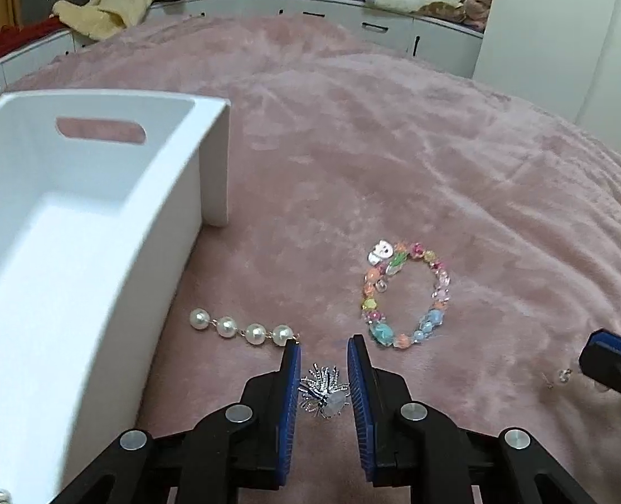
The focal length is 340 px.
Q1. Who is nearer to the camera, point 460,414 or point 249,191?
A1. point 460,414

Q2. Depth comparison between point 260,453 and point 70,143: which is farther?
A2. point 70,143

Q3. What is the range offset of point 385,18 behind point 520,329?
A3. 1079 millimetres

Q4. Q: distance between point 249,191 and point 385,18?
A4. 1492 millimetres

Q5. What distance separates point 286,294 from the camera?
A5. 205 millimetres

